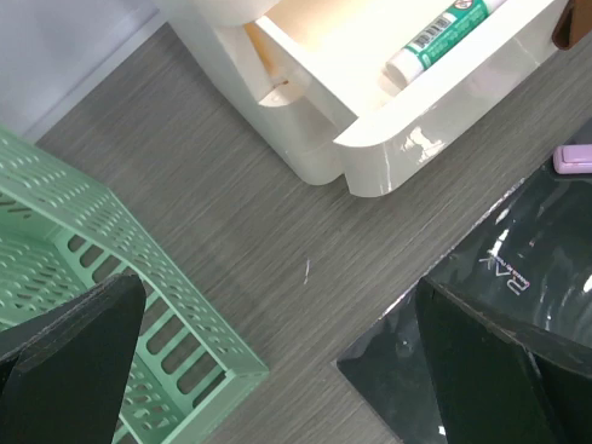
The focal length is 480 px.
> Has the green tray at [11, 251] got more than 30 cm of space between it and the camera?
Yes.
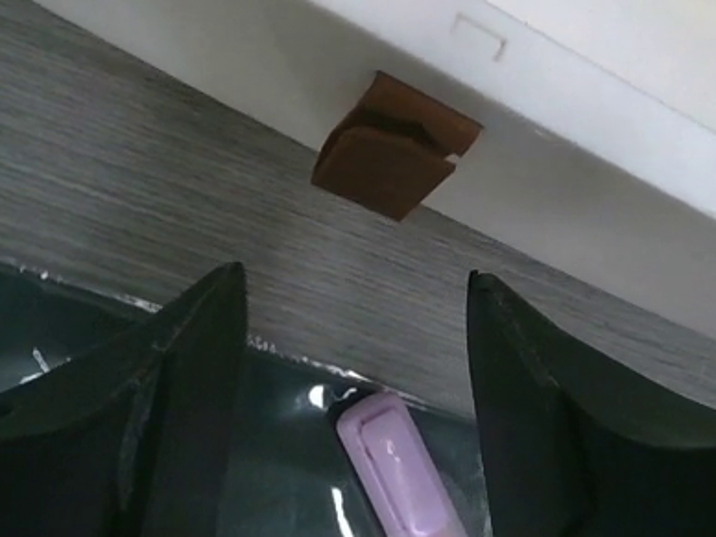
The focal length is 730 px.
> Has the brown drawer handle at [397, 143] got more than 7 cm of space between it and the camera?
Yes.
